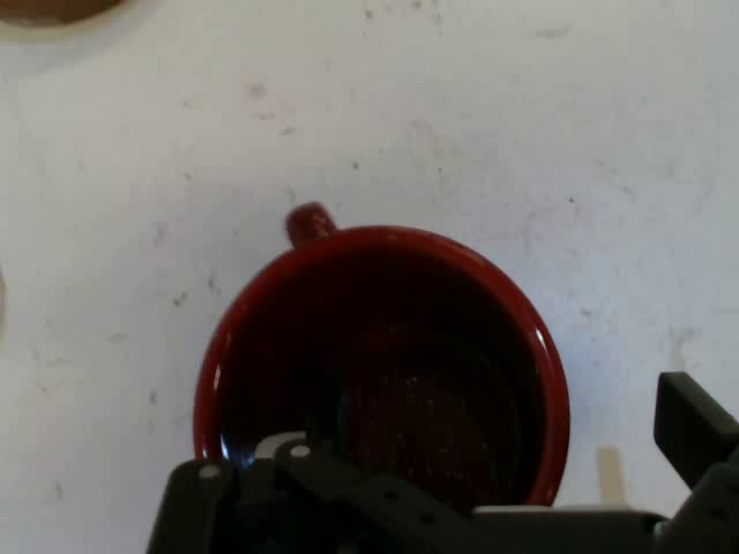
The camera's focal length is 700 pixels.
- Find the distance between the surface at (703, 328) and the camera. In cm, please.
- 25.4 centimeters or so.
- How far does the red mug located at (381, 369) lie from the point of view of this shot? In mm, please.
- The camera is 268 millimeters from the red mug located at (381, 369).
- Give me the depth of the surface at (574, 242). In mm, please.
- 271 millimeters from the camera.
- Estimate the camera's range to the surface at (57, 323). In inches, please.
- 12.0 inches, roughly.
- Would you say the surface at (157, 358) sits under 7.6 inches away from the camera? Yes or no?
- No.
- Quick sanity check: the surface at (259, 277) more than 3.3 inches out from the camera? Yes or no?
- Yes.
